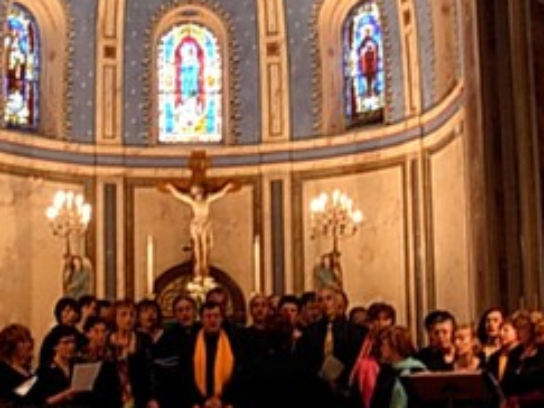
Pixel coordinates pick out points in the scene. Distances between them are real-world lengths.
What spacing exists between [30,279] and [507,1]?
9.79 meters

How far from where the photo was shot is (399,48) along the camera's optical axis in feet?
81.7

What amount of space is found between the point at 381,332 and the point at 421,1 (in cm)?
1299

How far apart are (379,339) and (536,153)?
6.15 metres

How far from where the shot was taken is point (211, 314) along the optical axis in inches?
458

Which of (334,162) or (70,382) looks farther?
(334,162)

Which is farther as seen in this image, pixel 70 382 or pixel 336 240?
pixel 336 240

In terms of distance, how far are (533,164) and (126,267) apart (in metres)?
9.82

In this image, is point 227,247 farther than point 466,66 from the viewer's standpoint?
Yes

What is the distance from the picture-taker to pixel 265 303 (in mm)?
11877

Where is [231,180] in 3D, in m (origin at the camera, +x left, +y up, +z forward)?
(0.65, 0.38, 26.12)

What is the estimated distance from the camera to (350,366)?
1323 centimetres

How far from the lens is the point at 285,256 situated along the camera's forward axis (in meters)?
25.8

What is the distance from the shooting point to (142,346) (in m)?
13.0

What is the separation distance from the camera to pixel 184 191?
25457 millimetres

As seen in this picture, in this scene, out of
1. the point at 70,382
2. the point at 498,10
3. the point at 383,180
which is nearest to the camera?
the point at 70,382

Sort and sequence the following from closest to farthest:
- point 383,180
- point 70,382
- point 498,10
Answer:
1. point 70,382
2. point 498,10
3. point 383,180

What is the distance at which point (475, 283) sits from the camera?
1860 centimetres

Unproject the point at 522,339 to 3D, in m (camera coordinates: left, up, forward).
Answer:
(-1.80, -0.97, 11.78)

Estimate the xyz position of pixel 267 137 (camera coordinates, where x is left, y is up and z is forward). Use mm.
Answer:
(73, 1072, 26372)

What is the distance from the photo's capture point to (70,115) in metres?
26.0

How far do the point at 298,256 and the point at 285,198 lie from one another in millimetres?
971

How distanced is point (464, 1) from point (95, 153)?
342 inches
